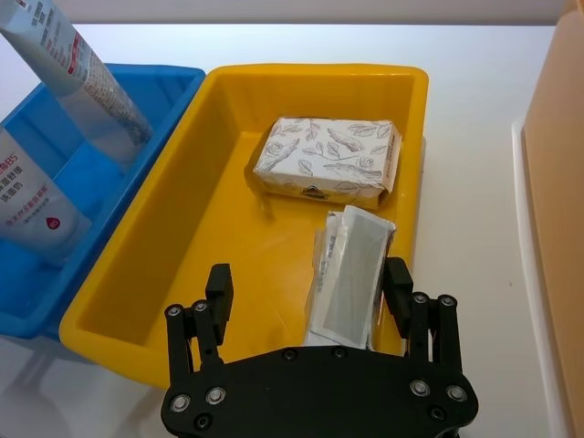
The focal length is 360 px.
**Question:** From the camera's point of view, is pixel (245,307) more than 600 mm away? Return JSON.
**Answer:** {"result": false}

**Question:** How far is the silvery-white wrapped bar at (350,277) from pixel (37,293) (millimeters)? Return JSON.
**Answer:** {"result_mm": 279}

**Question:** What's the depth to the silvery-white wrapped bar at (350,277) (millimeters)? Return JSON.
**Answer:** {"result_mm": 151}

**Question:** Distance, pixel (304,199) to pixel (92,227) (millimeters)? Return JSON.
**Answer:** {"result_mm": 156}

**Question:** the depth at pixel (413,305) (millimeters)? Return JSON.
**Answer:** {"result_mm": 150}

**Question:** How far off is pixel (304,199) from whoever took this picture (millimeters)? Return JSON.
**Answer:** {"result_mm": 297}

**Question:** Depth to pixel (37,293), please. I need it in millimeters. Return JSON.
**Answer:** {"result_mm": 295}

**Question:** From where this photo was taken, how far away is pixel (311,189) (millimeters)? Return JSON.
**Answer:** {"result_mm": 275}

